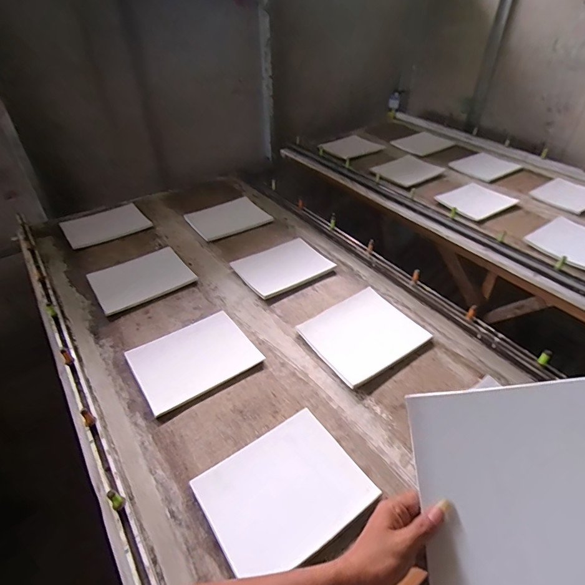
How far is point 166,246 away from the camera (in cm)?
119.3

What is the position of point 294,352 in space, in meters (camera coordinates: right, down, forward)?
(0.005, 0.146, 0.921)

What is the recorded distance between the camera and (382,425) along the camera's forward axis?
0.78 m

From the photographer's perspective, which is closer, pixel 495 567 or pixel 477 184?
pixel 495 567

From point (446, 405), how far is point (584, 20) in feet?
6.26

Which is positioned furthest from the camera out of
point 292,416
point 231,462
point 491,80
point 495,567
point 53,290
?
point 491,80

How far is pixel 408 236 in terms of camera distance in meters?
2.00

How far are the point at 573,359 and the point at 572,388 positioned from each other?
124.7cm

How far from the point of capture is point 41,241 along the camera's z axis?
3.686 feet

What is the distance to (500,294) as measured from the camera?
1.30m

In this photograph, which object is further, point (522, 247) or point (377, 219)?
point (377, 219)

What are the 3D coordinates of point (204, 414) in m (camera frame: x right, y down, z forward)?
(-0.184, 0.255, 0.787)

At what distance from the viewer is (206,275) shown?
1.11 m

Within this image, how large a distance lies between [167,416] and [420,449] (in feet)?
1.72

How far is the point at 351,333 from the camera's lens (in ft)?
3.10

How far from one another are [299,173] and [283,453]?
1447 millimetres

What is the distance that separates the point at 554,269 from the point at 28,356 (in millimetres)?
1899

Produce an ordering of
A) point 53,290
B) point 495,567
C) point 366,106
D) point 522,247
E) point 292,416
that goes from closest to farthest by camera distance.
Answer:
point 495,567 < point 292,416 < point 53,290 < point 522,247 < point 366,106

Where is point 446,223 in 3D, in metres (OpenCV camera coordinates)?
(0.538, -0.241, 1.317)

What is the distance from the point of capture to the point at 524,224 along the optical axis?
129.8 cm

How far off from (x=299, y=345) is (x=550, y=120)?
5.640 feet

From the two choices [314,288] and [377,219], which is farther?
[377,219]

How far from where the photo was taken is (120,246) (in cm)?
119.7
